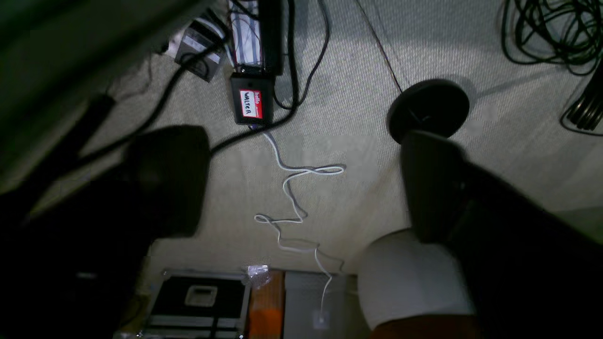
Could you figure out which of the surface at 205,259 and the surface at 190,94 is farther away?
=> the surface at 205,259
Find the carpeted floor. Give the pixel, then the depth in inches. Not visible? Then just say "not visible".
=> 358,94, 27.0 in
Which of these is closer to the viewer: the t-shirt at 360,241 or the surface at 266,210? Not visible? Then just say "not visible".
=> not visible
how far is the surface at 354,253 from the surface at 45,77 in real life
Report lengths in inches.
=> 51.9 in
